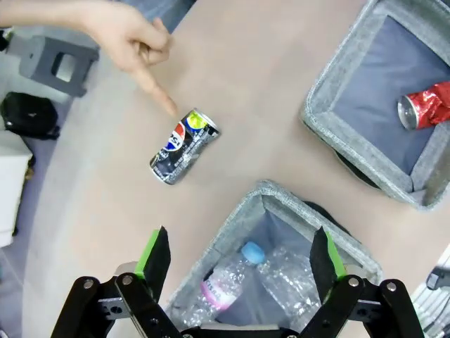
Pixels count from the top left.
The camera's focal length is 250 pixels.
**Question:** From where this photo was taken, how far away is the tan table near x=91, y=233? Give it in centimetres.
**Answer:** 44.1 centimetres

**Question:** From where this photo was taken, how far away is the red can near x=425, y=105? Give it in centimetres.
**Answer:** 29.5 centimetres

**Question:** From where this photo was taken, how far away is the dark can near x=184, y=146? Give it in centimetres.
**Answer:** 36.3 centimetres

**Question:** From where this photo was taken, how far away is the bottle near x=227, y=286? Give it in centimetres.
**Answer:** 37.1 centimetres

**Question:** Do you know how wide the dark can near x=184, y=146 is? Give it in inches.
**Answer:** 2.0 inches

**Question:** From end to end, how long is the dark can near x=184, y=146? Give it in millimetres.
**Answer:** 116 millimetres

